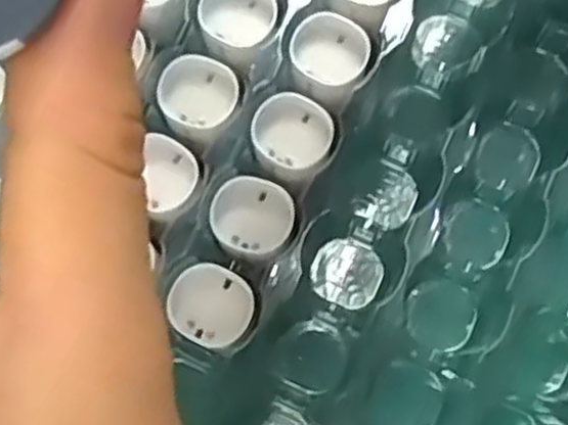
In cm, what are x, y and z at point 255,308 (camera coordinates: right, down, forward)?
(-1.1, 3.6, 29.6)

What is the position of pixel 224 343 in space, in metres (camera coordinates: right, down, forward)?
(-0.022, 0.049, 0.292)

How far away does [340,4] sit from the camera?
31.5 cm

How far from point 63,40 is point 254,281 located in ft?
0.69

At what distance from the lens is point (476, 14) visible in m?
0.34

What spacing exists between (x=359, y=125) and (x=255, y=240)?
0.08 metres

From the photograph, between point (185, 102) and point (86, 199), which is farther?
point (185, 102)

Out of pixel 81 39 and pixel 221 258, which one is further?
pixel 221 258

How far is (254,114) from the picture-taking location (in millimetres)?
304

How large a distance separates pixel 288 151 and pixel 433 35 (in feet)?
0.30

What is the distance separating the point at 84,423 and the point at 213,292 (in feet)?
0.67

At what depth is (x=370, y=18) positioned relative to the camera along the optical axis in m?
0.32

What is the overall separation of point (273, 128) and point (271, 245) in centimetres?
4.8

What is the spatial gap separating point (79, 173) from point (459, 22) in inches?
11.04

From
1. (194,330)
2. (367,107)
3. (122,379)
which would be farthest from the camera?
(367,107)

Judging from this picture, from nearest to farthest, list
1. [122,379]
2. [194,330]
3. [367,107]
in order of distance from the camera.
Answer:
1. [122,379]
2. [194,330]
3. [367,107]

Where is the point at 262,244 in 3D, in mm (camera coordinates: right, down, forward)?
(-8, 12, 302)

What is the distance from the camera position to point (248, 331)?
0.29 meters

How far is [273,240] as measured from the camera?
0.30 metres

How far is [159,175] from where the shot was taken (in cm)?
30.6

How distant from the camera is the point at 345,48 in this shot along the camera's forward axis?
0.32 meters

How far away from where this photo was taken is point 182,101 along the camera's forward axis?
1.033 feet

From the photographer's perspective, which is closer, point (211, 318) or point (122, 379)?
point (122, 379)
